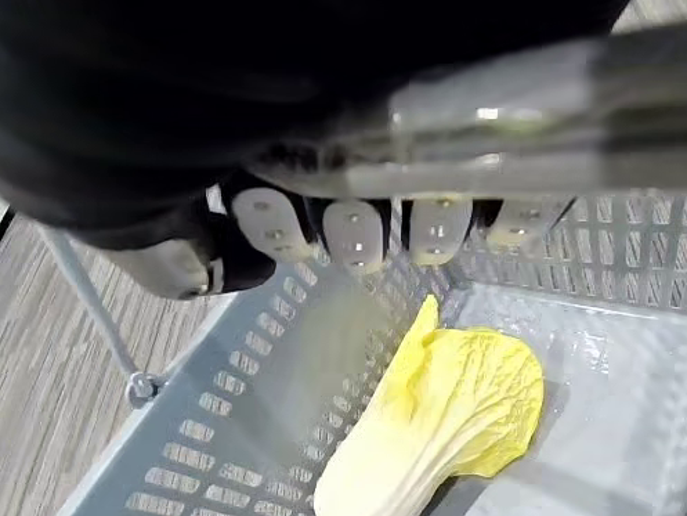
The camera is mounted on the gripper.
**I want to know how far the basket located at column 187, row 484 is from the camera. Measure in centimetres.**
20.4 cm.

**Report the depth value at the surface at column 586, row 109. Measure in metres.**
0.042 m.

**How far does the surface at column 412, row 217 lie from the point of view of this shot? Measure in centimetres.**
8.6 cm.

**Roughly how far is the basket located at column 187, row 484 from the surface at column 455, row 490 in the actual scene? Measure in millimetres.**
161 mm.

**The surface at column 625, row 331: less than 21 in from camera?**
Yes.

